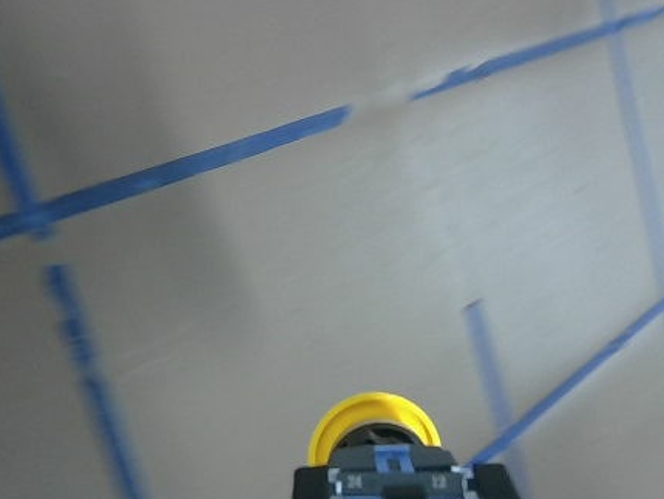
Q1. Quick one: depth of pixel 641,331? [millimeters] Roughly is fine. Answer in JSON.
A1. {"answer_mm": 691}

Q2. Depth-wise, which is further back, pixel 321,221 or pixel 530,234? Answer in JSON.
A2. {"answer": "pixel 530,234"}

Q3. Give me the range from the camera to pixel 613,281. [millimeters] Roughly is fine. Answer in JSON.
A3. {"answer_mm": 655}

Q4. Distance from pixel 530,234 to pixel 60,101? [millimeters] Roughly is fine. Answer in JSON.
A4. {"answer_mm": 412}

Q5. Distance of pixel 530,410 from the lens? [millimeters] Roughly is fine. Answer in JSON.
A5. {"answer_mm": 600}

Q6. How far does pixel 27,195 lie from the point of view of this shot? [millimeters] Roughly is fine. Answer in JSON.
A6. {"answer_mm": 326}

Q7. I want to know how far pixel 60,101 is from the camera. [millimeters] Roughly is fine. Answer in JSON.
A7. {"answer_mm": 339}

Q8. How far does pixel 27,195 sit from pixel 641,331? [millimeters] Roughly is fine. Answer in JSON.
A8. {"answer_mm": 581}

